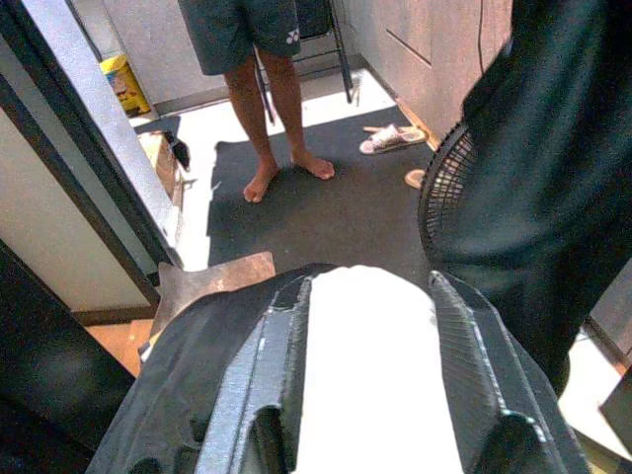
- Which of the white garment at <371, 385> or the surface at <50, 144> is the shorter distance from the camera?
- the white garment at <371, 385>
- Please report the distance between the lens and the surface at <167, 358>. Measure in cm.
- 32.8 centimeters
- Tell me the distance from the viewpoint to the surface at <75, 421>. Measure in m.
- 0.323 meters
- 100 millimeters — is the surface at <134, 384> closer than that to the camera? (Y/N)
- N
